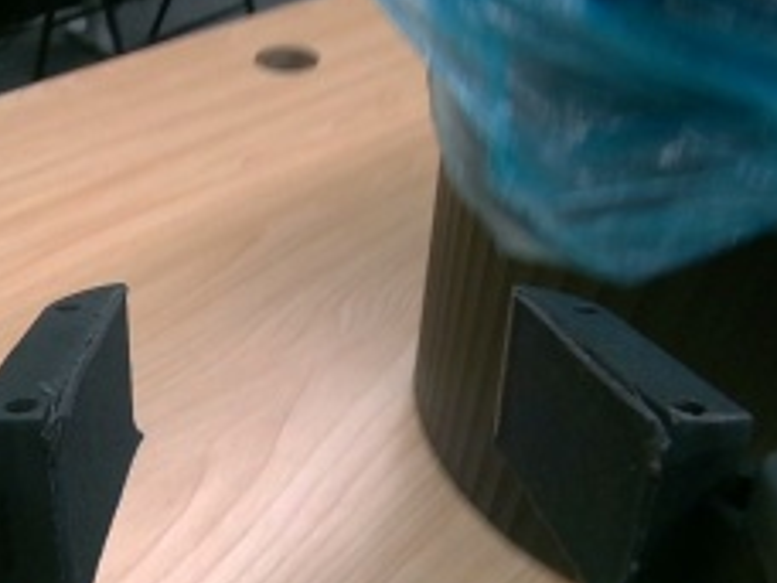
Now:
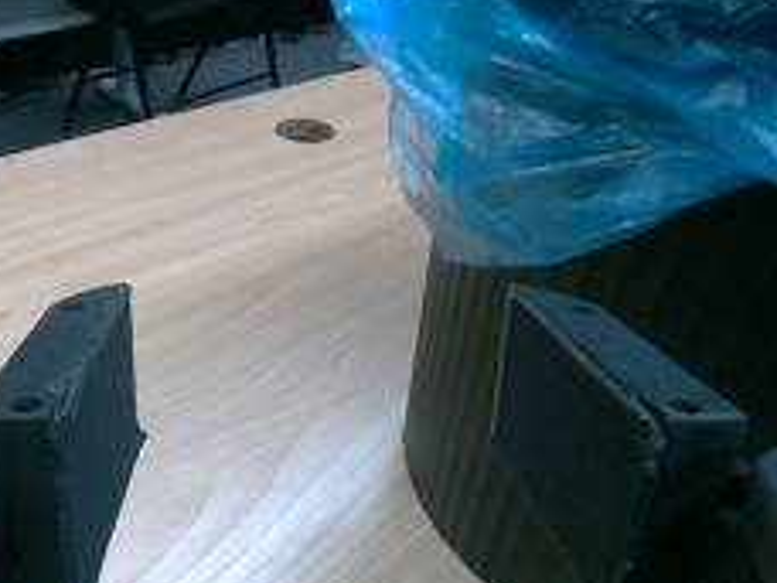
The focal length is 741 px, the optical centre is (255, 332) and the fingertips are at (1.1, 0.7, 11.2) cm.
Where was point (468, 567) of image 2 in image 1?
[495, 528]
